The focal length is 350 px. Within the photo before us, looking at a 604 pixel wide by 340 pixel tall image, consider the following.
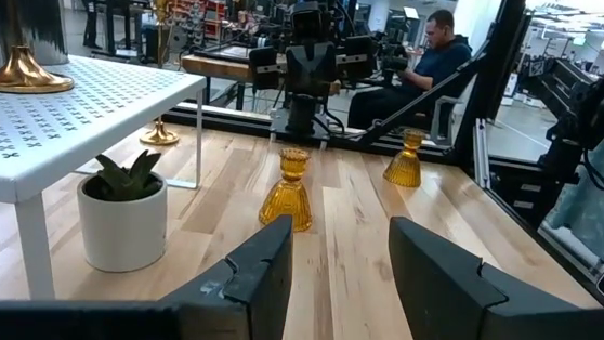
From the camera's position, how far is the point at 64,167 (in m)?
0.201

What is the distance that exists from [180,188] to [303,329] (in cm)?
29.5

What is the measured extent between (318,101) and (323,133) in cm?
8.1

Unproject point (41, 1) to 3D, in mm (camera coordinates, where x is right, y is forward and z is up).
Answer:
(-265, 366, 171)

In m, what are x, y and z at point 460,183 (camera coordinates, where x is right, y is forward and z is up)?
(0.328, 0.712, -0.028)

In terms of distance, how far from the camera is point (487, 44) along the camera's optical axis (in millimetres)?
720

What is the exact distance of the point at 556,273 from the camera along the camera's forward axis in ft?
1.437

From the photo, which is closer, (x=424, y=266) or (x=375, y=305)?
(x=424, y=266)

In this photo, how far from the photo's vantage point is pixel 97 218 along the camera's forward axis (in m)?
0.314

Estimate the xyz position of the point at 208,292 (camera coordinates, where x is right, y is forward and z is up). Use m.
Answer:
(-0.016, 0.062, -0.022)

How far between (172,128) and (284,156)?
40.3 cm

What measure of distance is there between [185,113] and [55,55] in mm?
416

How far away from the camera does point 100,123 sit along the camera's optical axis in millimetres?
251

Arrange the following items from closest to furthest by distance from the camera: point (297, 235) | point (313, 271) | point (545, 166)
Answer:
point (313, 271) < point (297, 235) < point (545, 166)

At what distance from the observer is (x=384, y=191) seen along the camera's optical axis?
61.6cm

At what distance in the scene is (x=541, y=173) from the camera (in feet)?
2.695

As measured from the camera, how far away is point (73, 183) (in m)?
0.468

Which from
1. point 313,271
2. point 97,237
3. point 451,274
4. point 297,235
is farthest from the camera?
point 297,235

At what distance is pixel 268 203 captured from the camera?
1.501 feet

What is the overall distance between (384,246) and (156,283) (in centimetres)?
26.9

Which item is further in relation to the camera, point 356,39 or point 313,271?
point 356,39

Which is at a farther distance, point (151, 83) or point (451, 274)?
point (151, 83)

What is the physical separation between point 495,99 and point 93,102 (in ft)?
2.525
